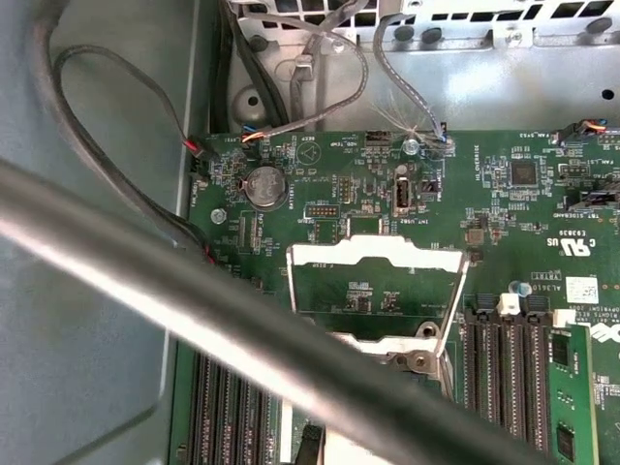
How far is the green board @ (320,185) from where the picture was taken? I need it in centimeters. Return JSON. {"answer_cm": 18.9}
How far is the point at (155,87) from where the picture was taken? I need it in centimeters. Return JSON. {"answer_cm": 15.7}
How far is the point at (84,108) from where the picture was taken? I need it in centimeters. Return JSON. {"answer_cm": 12.3}
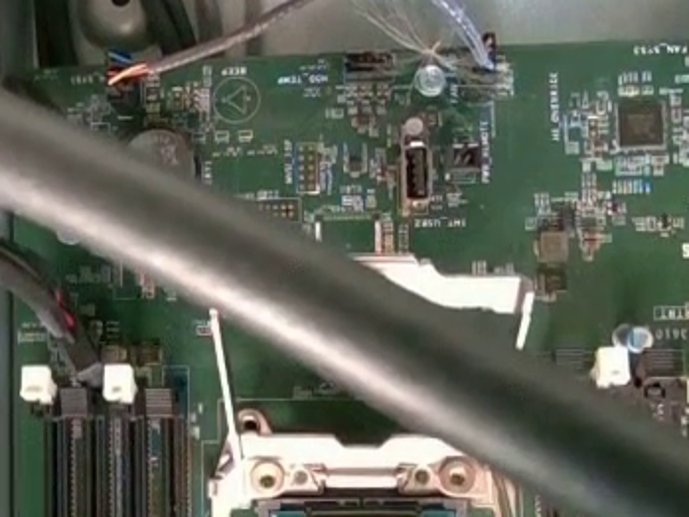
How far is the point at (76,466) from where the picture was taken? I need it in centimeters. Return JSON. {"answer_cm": 19.0}
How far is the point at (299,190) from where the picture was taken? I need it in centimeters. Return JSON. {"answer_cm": 20.4}
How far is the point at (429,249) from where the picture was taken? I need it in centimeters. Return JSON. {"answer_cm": 19.6}
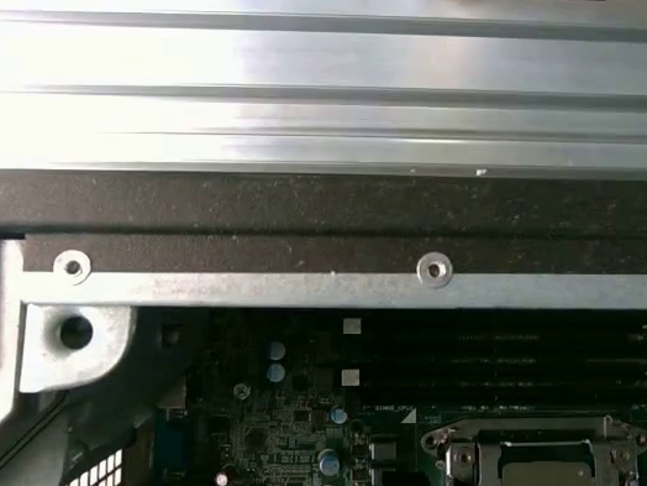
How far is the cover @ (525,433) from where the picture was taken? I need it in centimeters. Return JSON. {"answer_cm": 20.4}
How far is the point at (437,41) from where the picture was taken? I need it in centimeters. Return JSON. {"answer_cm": 25.6}
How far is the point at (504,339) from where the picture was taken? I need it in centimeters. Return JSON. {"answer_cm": 21.1}
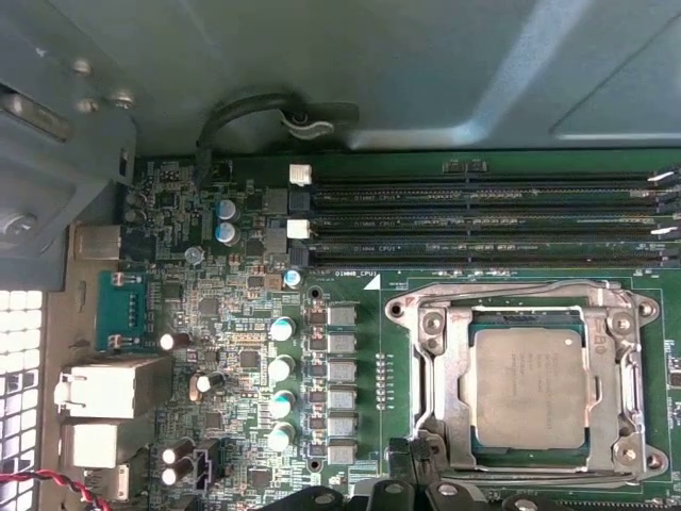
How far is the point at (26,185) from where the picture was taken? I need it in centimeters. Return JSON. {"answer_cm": 10.1}
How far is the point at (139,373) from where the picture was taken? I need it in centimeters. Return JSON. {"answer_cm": 14.4}
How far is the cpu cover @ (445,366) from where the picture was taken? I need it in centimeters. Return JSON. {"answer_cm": 15.5}
